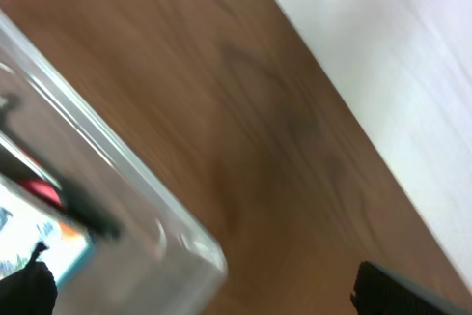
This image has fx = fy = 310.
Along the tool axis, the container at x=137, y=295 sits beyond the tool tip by 19.6 centimeters.
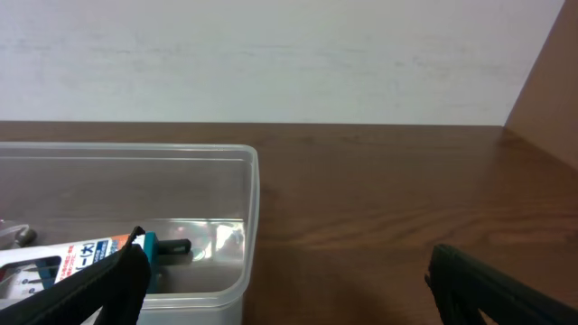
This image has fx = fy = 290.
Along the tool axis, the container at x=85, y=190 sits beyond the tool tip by 21.2 centimeters.
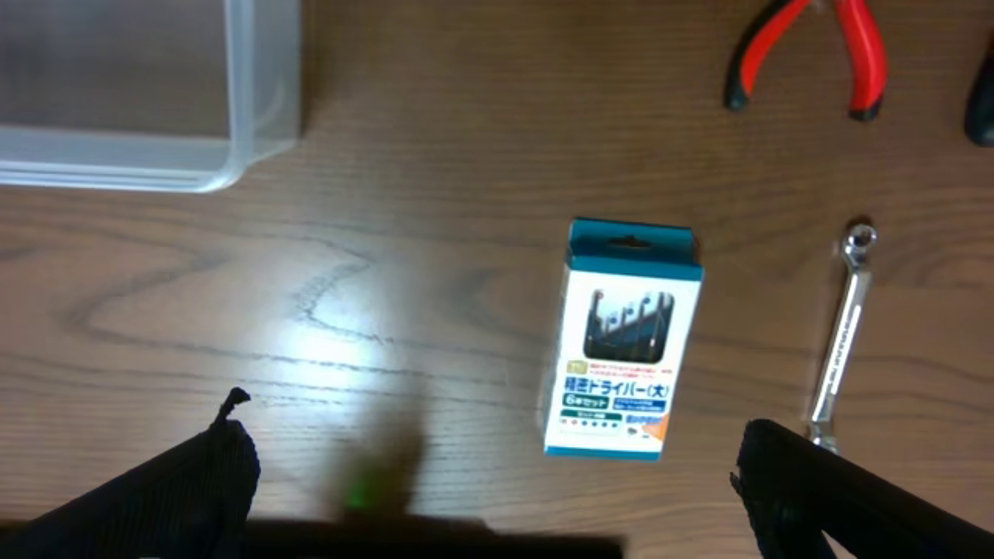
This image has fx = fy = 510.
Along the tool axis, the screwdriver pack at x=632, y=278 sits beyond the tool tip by 18.7 centimeters.
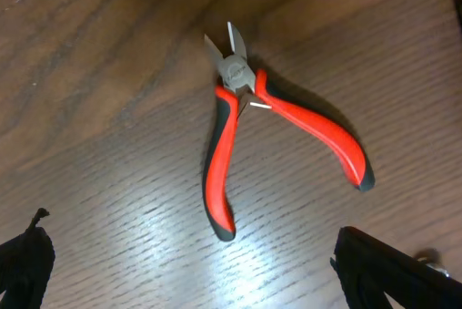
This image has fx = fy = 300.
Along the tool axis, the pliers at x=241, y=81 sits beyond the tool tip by 6.5 centimeters.
